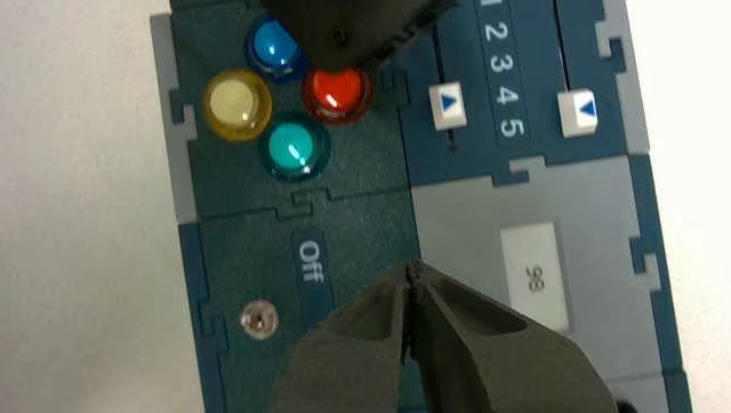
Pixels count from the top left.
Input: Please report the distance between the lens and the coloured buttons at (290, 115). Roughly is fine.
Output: Around 0.22 m.
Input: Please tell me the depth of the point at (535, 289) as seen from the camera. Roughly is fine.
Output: Around 0.22 m.
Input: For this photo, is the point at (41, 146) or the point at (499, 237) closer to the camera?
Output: The point at (499, 237).
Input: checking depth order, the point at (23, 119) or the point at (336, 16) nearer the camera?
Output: The point at (336, 16).
